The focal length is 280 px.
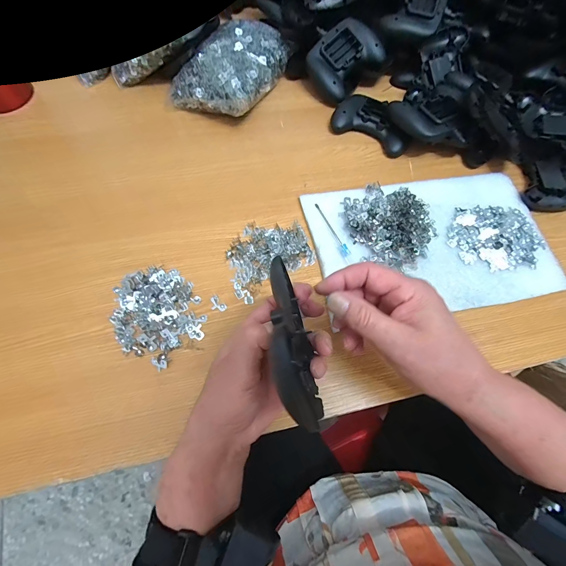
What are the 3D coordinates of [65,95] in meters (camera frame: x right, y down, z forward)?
(-0.345, -0.297, 0.449)

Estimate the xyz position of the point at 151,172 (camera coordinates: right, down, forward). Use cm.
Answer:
(-18.0, -15.1, 38.7)

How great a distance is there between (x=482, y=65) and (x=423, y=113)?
0.198 meters

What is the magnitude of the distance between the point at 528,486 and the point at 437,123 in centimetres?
42.1

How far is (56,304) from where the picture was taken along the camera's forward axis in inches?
12.56

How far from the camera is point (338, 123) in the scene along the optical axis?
1.427 ft

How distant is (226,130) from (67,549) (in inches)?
50.50

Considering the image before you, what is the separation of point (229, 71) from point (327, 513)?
0.573m

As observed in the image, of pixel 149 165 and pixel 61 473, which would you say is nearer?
pixel 61 473

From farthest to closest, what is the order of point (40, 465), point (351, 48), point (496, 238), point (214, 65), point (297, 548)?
point (351, 48) > point (214, 65) > point (496, 238) > point (297, 548) > point (40, 465)

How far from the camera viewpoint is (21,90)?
442 millimetres

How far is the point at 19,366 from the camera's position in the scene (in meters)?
0.290

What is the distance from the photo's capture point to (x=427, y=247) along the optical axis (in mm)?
355

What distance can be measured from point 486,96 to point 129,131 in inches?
21.02

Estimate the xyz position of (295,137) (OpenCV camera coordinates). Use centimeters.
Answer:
(1.9, -22.6, 43.7)

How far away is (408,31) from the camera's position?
442 mm

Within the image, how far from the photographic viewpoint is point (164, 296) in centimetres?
31.1

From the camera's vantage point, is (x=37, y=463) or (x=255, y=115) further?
(x=255, y=115)

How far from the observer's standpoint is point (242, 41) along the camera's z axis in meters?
0.435

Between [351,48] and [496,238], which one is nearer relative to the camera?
[496,238]

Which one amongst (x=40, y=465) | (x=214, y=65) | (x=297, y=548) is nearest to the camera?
(x=40, y=465)

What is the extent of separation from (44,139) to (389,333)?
54.2 cm

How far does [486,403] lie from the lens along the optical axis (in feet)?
0.647
